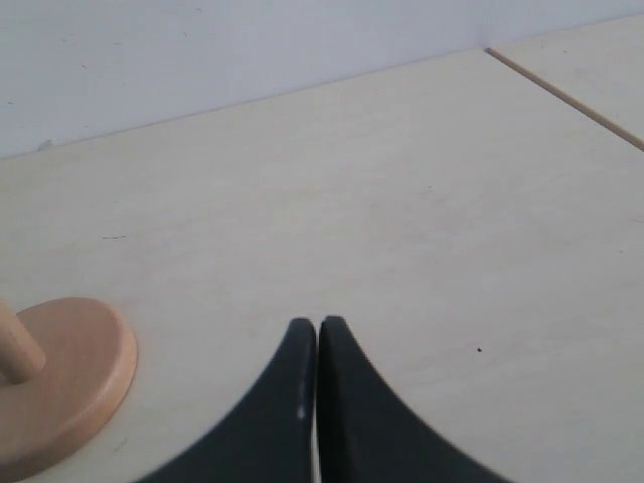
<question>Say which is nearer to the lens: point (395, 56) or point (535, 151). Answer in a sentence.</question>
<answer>It's point (535, 151).</answer>
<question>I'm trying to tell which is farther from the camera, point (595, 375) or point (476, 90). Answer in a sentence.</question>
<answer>Point (476, 90) is farther.</answer>
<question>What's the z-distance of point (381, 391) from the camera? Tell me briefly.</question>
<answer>Depth: 3.3 inches.</answer>
